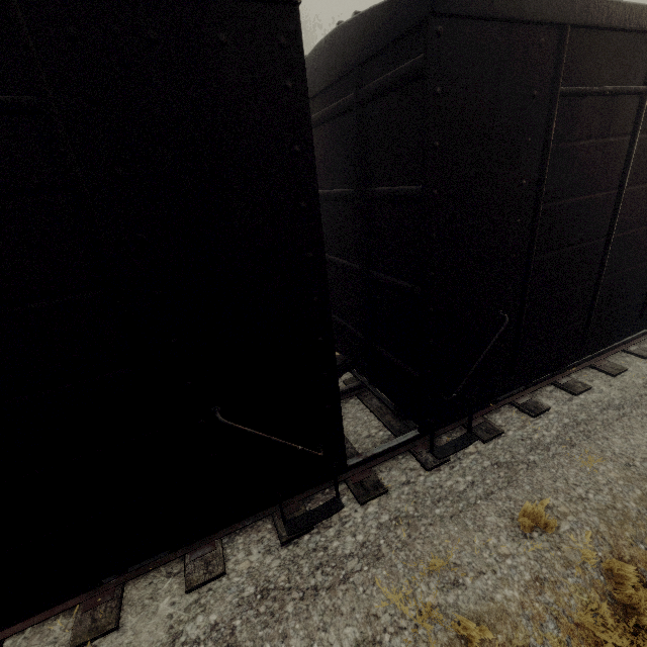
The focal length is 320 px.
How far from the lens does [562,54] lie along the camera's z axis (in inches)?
101

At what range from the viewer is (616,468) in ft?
14.1

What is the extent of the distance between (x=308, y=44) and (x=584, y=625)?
1033 inches

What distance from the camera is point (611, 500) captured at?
3.93 metres

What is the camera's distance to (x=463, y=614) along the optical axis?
3096 millimetres

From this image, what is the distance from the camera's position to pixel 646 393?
5441 millimetres

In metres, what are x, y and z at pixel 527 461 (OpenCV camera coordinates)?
(2.82, 1.91, 4.48)

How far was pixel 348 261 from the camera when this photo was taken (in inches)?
162

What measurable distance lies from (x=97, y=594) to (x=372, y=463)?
132 inches

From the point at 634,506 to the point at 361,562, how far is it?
3352mm

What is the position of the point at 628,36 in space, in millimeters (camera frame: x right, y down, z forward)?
(2687, -2526, 2852)

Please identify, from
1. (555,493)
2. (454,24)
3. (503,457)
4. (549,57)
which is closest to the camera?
(454,24)

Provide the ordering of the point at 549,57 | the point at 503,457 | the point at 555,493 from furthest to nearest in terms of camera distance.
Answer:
1. the point at 503,457
2. the point at 555,493
3. the point at 549,57

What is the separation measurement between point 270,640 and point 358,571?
1032 millimetres

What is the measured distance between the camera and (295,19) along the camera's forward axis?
180 centimetres

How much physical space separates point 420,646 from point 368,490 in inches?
58.4

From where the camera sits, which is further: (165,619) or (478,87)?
(165,619)

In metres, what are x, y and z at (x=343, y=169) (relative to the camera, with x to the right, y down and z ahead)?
(0.22, -1.74, 3.65)

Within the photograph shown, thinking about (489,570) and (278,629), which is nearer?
(278,629)

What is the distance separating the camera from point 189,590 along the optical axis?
132 inches

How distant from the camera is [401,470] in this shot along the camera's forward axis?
445 cm

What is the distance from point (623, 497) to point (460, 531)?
2.09 meters

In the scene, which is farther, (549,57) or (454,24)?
(549,57)
